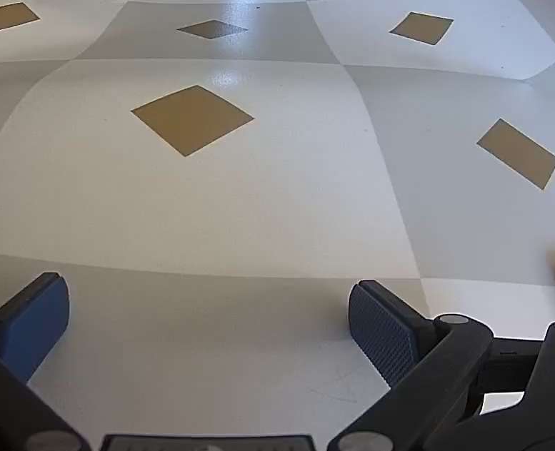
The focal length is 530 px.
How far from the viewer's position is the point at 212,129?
0.24m

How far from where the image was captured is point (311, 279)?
179 mm

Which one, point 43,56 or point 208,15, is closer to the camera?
point 43,56

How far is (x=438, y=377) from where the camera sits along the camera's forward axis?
78 mm

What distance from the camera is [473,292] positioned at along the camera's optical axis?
7.23 inches

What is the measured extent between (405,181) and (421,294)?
63mm

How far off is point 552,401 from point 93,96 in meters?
0.24

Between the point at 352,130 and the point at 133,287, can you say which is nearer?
the point at 133,287

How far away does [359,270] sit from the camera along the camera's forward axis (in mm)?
184

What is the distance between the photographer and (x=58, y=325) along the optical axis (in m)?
0.14

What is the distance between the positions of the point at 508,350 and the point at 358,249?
3.93 inches

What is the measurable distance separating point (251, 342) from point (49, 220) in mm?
87

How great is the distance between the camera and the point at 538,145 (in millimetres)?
276

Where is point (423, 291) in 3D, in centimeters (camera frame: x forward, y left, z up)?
(18.1, -5.1, -2.4)

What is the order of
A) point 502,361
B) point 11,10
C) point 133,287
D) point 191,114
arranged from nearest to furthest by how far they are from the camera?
point 502,361 → point 133,287 → point 191,114 → point 11,10

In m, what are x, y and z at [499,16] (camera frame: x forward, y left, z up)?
(0.375, -0.182, 0.159)

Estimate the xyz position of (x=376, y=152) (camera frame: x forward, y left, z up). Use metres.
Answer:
(0.239, -0.045, 0.033)

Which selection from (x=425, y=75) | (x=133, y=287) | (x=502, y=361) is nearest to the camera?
(x=502, y=361)

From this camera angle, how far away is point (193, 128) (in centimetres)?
23.6

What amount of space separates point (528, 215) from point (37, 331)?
0.20 metres

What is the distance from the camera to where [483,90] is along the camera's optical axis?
31.4 cm

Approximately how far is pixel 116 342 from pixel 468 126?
0.21 meters

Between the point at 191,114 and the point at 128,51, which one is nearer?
the point at 191,114
